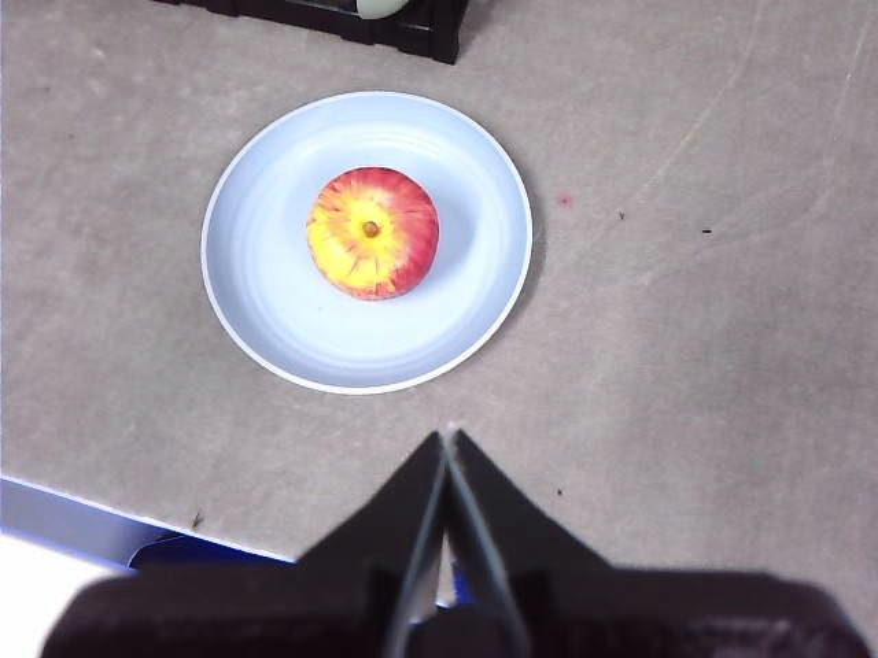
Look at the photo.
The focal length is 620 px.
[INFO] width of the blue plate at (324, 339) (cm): 19.8
